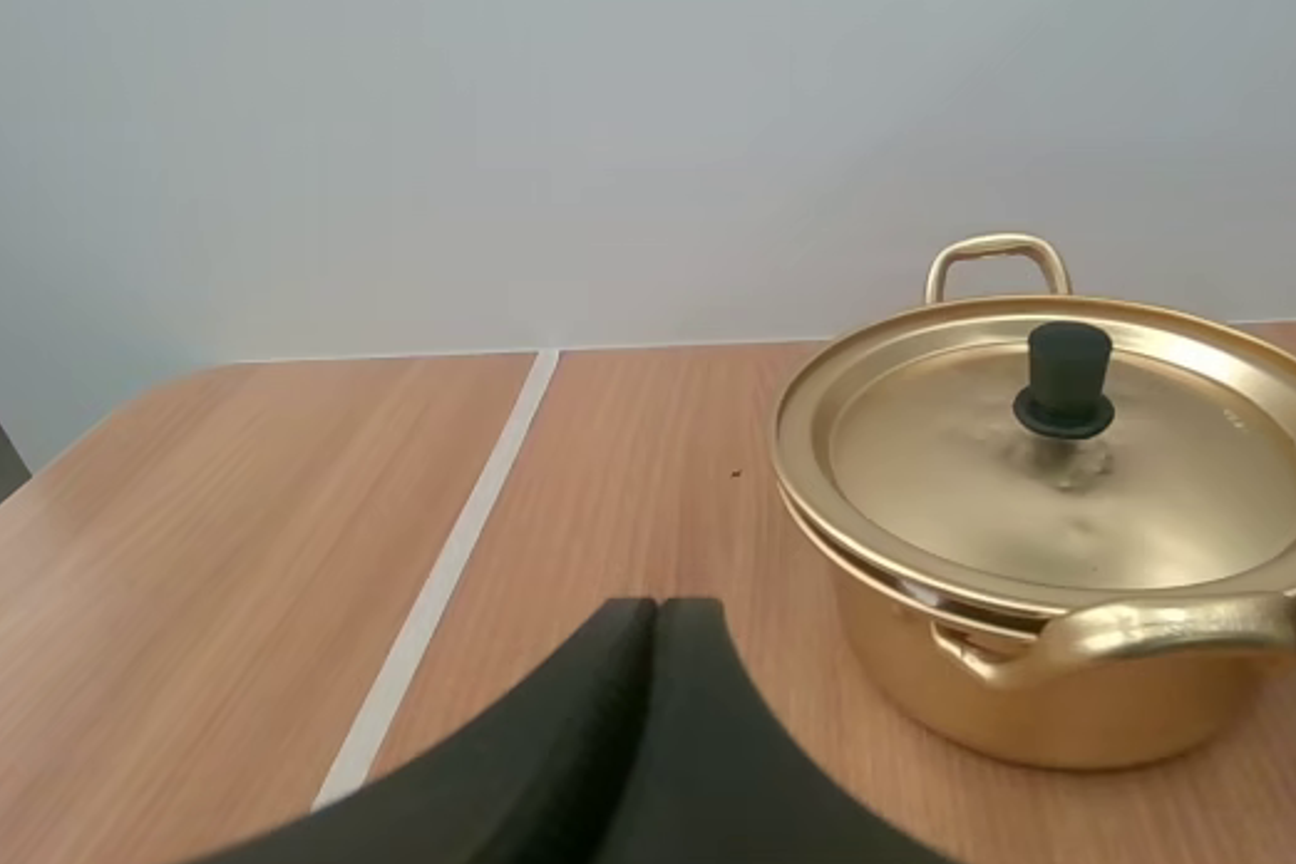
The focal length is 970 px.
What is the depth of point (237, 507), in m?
0.399
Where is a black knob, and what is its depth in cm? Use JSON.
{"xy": [1063, 405], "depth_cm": 26.7}
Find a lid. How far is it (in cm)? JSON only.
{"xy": [1031, 455], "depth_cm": 26.3}
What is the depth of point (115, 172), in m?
0.468
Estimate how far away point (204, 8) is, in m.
0.424
